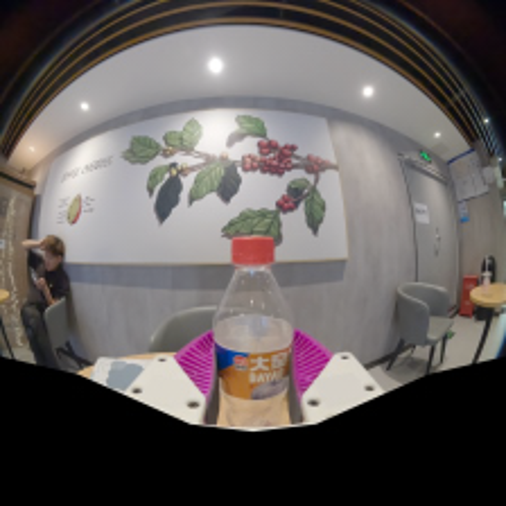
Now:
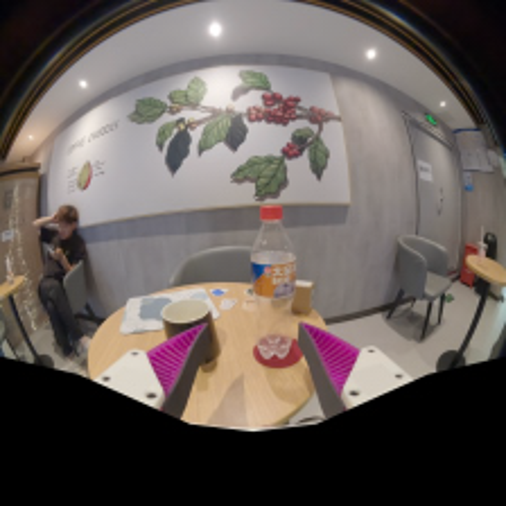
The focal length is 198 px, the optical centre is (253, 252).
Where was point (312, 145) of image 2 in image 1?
[308, 197]
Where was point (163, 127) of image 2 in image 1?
[155, 170]
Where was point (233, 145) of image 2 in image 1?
[226, 197]
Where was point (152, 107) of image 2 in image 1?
[146, 147]
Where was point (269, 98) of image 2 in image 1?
[265, 146]
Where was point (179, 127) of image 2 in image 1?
[171, 172]
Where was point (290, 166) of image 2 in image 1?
[284, 220]
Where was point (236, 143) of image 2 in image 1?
[228, 194]
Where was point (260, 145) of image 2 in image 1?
[254, 197]
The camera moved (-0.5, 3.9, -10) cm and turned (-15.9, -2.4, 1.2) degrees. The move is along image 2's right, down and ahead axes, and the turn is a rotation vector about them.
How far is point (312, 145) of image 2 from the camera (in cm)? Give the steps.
In image 1: (308, 197)
Lens distortion: too large to triangulate
Estimated depth ≈ 122.7 cm
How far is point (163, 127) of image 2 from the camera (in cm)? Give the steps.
In image 1: (155, 170)
Lens distortion: too large to triangulate
Estimated depth ≈ 113.3 cm
